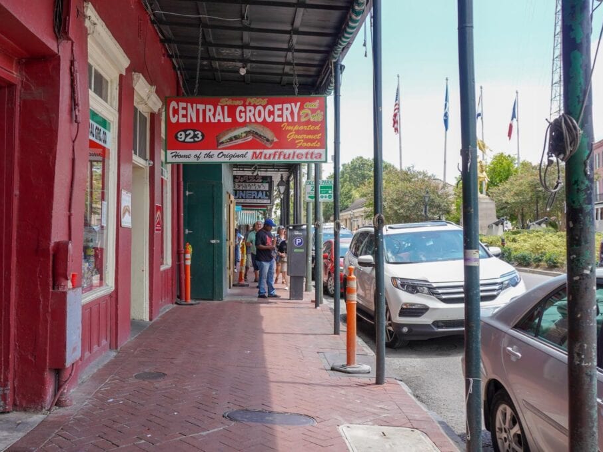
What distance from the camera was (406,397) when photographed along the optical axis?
18.9ft

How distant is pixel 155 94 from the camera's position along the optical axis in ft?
30.6

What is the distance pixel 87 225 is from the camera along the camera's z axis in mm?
6512

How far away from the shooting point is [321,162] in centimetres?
978

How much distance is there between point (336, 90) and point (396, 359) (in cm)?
443

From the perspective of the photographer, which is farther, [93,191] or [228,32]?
[228,32]

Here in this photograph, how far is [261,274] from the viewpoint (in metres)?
13.8

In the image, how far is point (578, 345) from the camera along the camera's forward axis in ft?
7.83

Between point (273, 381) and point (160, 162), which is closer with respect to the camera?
point (273, 381)

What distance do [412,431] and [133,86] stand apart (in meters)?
5.89

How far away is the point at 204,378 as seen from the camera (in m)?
6.11

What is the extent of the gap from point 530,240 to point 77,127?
87.0 feet

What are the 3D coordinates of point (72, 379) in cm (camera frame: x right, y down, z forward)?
(-205, 137, 520)

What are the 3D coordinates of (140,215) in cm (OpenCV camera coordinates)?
(-261, -17, 941)

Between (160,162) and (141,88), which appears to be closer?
(141,88)

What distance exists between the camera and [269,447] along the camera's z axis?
4264 mm

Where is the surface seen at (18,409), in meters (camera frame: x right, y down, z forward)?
(-2.33, 1.52, 4.79)

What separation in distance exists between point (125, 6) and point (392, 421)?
6.06 meters

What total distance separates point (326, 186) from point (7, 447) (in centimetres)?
999

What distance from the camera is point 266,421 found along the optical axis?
4.87 meters

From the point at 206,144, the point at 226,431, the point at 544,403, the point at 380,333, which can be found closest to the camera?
the point at 544,403

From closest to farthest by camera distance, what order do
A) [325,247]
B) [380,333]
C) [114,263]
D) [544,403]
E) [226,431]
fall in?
1. [544,403]
2. [226,431]
3. [380,333]
4. [114,263]
5. [325,247]

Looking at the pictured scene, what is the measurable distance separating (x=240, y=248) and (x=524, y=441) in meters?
16.1
